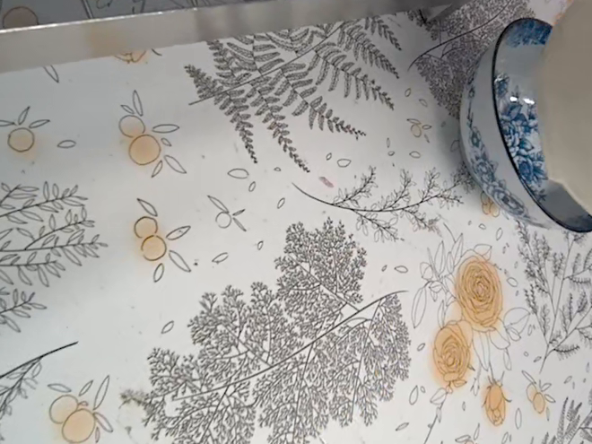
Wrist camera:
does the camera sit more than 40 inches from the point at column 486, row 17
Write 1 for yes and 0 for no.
0
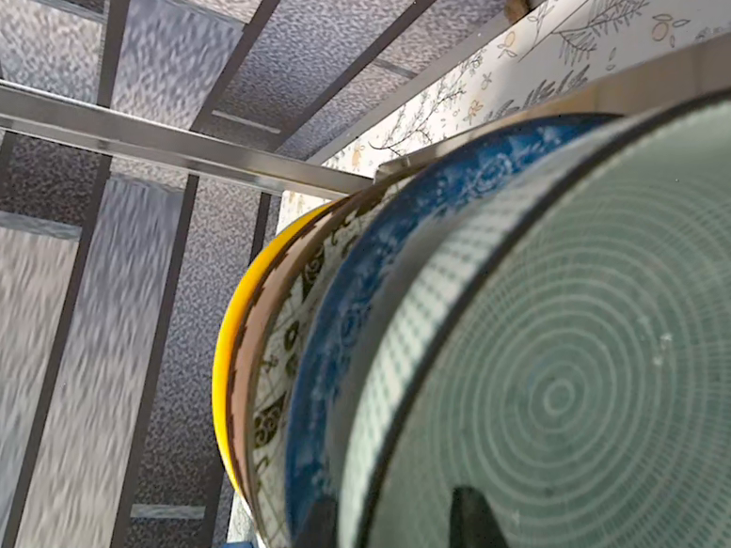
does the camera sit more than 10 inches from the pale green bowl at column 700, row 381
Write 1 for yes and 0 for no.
0
